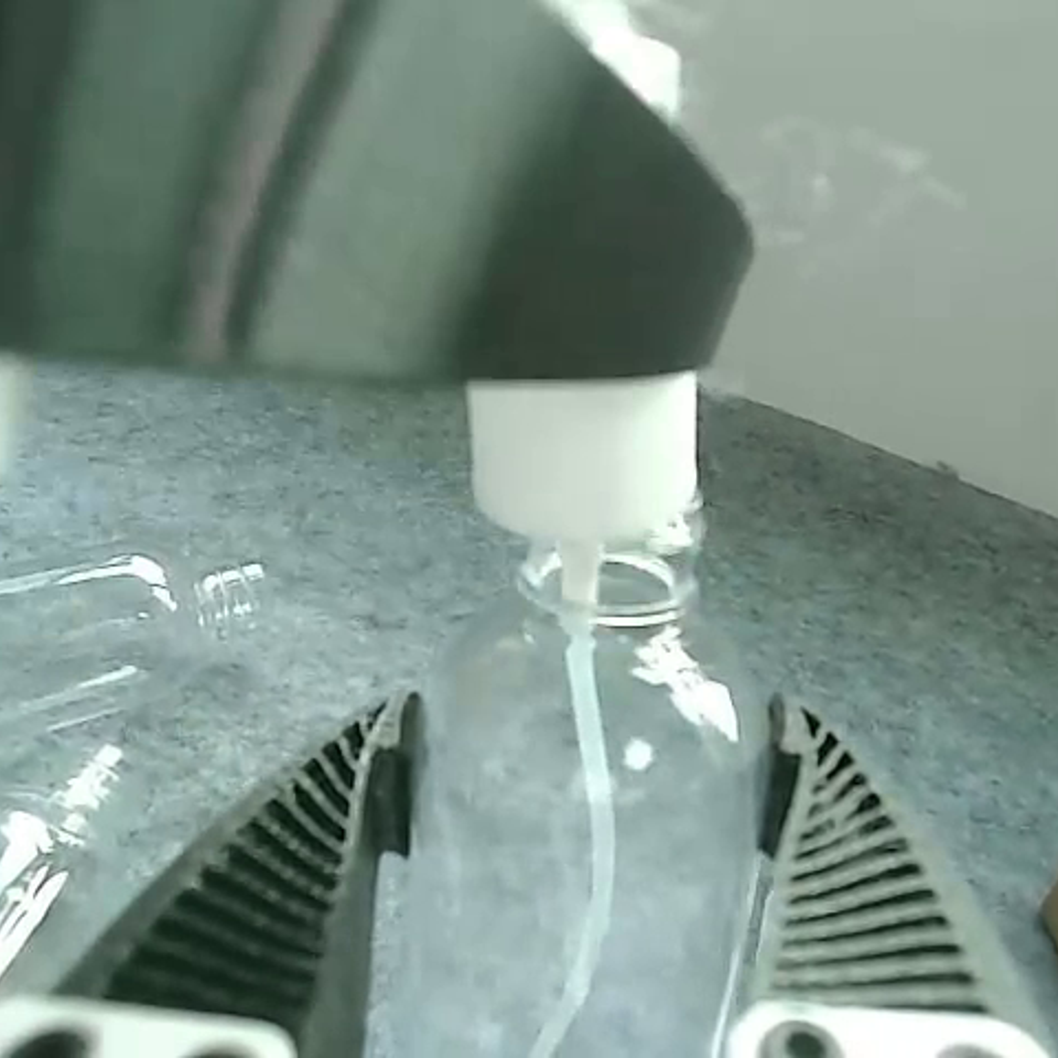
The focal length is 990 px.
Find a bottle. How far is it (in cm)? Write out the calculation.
Position in the image: (583, 832)
Endpoints: (425, 706), (761, 735)
Apparent size = sqrt((761 - 425)^2 + (735 - 706)^2) = 337 px
Actual size: about 4.0 cm
Depth = focal length * actual size / apparent size = 990 * 4.0 / 337 = 11.8 cm
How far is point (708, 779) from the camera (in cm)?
11.2
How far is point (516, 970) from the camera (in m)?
0.114
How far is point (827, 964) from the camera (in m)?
0.088
